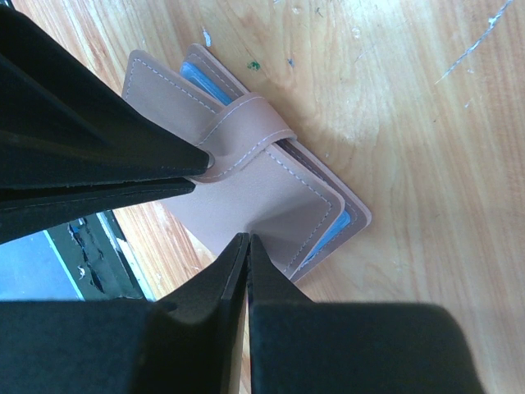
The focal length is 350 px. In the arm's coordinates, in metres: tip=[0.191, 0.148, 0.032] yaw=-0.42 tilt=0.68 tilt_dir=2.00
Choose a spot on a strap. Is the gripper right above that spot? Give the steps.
Strap: pixel (248, 131)
Going straight down, the gripper lands at: (273, 220)
Gap right in the image ≈ 0.003 m
Gap up in the image ≈ 0.048 m
Image right, in the arm's axes = (cos(yaw), sin(yaw)) = (cos(-0.42), sin(-0.42)) = (0.913, -0.408)
Image up, in the arm's axes = (-sin(yaw), cos(yaw)) = (0.408, 0.913)
Move = gap right · image right + gap up · image up = 0.003 · (0.913, -0.408) + 0.048 · (0.408, 0.913) = (0.022, 0.043) m
Target = tip + move = (0.191, 0.148) + (0.022, 0.043) = (0.213, 0.191) m
Length of the move = √(0.022² + 0.043²) = 0.048 m
Lined up (within 0.02 m)? 0.048 ≥ 0.02, so no
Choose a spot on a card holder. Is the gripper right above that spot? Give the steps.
Card holder: pixel (278, 197)
Going straight down, the gripper lands at: (273, 220)
Gap right in the image ≈ 0.015 m
Gap up in the image ≈ 0.025 m
Image right, in the arm's axes = (cos(yaw), sin(yaw)) = (cos(-0.42), sin(-0.42)) = (0.913, -0.408)
Image up, in the arm's axes = (-sin(yaw), cos(yaw)) = (0.408, 0.913)
Move = gap right · image right + gap up · image up = 0.015 · (0.913, -0.408) + 0.025 · (0.408, 0.913) = (0.024, 0.017) m
Target = tip + move = (0.191, 0.148) + (0.024, 0.017) = (0.215, 0.165) m
Length of the move = √(0.024² + 0.017²) = 0.029 m
Lined up (within 0.02 m)? 0.029 ≥ 0.02, so no
